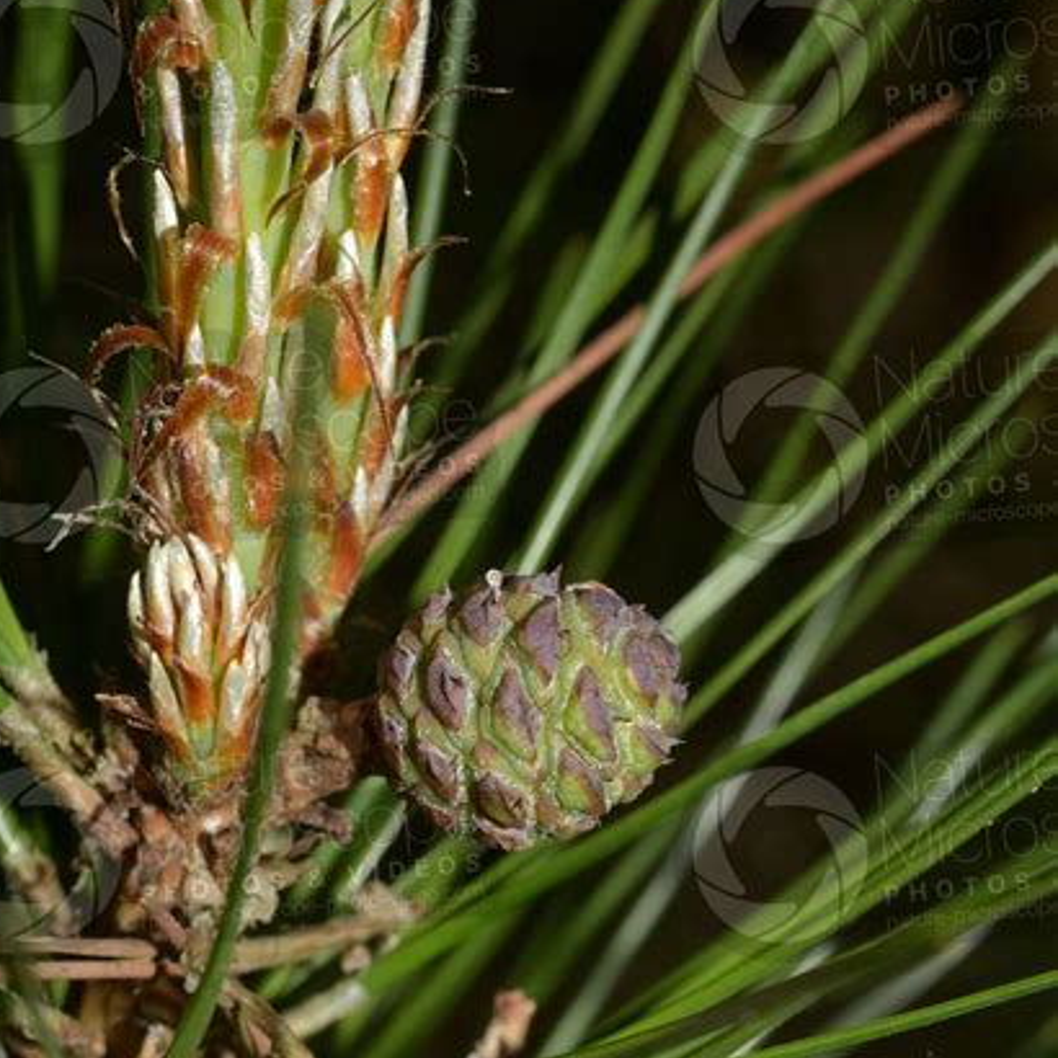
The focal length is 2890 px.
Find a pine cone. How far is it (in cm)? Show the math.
Pixel: (527, 708)
Opposite edges: (380, 734), (679, 682)
Span in the image = √((679 − 380)² + (734 − 682)²) = 303 px
Physical span ≈ 1.9 cm
Depth = focal length × physical span / span in the image = 2890 × 1.9 / 303 = 18.1 cm
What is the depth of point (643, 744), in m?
0.182
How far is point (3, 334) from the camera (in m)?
0.205
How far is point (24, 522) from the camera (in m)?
0.205
